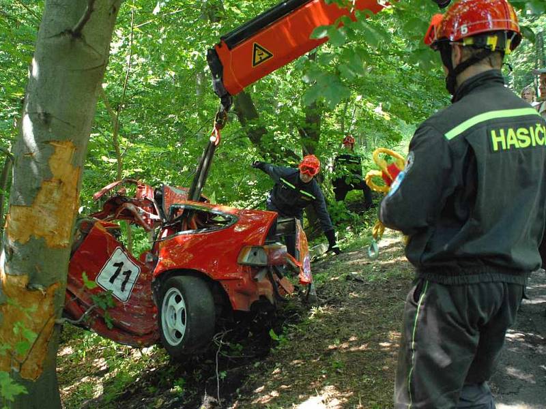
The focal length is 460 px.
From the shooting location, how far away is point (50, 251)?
11.0ft

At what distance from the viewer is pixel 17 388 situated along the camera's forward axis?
2.23 meters

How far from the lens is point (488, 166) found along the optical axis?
184 centimetres

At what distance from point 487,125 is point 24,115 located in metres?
2.99

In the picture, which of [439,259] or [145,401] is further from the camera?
[145,401]

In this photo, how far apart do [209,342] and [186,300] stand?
0.46m

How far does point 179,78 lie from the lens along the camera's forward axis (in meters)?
9.91

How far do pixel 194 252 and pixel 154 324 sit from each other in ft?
3.35

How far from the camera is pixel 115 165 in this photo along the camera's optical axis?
8.49 meters

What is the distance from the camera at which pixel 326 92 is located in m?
2.71

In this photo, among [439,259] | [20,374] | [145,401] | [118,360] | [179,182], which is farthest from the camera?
[179,182]

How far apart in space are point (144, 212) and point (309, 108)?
4374mm

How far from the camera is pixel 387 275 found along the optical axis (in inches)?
232

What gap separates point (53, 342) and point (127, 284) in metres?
1.45

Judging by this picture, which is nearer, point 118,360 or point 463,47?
point 463,47

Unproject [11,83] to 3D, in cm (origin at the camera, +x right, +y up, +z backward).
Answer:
(-498, 231, -873)

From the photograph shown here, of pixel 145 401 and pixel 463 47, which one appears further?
pixel 145 401

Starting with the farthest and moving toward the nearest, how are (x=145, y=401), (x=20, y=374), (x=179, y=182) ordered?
(x=179, y=182), (x=145, y=401), (x=20, y=374)

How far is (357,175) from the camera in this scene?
10.0 metres

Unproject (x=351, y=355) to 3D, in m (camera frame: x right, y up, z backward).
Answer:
(0.69, -1.34, -4.05)

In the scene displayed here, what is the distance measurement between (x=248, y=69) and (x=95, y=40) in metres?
1.86

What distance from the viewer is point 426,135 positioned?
1.90 metres

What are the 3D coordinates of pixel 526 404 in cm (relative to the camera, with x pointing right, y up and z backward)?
(177, -140, -320)
